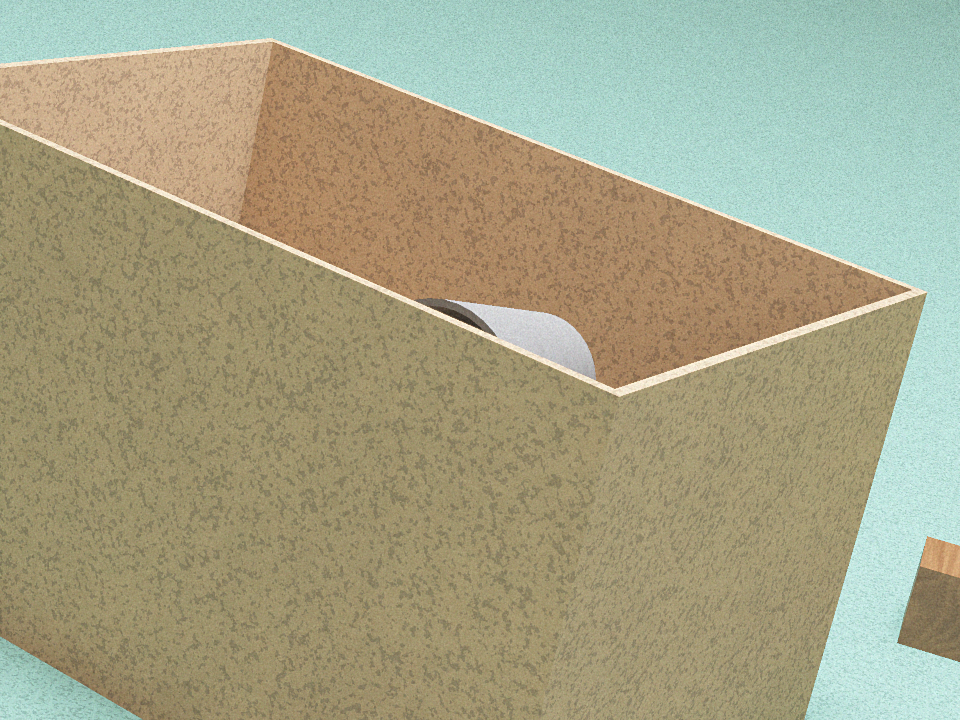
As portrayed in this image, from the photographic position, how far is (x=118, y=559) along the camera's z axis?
1.03 meters

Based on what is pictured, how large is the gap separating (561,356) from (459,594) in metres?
0.11

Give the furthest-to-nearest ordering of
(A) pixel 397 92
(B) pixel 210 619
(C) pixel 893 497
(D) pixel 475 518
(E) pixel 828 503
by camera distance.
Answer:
(C) pixel 893 497 > (A) pixel 397 92 > (E) pixel 828 503 > (B) pixel 210 619 > (D) pixel 475 518

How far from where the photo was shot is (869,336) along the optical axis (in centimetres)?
105.2

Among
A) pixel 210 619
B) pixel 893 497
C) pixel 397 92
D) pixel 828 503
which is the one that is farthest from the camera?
pixel 893 497

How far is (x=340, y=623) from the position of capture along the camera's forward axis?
97.0 centimetres

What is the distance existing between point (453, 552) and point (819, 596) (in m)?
0.25

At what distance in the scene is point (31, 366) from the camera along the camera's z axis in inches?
41.08

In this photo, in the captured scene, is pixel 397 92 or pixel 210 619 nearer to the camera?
pixel 210 619

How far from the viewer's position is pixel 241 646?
100.2 centimetres

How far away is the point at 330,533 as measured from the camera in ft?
3.17

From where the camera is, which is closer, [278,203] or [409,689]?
[409,689]

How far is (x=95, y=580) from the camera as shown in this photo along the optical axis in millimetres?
1043

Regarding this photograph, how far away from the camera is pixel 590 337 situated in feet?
3.90

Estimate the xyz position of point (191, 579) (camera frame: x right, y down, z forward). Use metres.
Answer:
(-0.118, 0.089, 1.011)

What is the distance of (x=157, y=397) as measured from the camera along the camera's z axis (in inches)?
39.59

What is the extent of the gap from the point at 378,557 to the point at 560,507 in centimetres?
8.9

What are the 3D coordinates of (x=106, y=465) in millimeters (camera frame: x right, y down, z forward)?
(-155, 44, 1028)

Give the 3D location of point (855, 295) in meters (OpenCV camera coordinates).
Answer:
(0.167, -0.029, 1.104)

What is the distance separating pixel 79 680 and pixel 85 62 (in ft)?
0.96

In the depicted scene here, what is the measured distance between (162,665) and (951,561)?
1.474 ft

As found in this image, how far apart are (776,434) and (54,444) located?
0.30 metres

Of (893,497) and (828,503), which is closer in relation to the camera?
(828,503)
